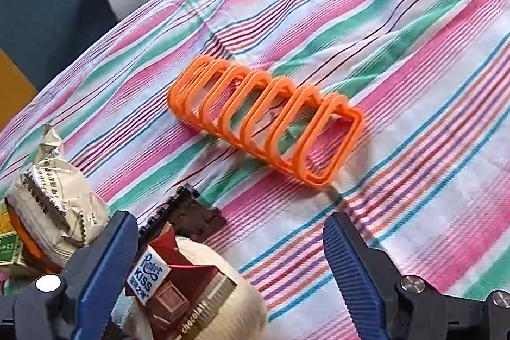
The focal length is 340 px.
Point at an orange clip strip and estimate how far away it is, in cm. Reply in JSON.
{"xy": [231, 76], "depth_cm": 21.8}
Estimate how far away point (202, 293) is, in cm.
10.9
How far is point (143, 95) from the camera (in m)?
0.288
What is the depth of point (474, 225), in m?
0.117
